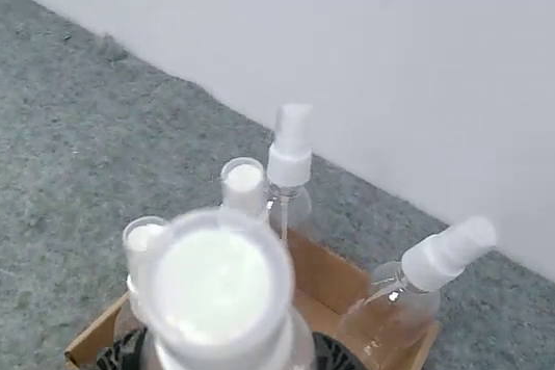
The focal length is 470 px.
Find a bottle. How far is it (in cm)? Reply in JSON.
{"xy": [390, 319], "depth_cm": 26.0}
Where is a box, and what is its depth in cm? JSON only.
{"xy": [329, 284], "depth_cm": 32.3}
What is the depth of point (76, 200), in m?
0.36
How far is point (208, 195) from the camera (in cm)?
39.0
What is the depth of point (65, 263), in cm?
32.9
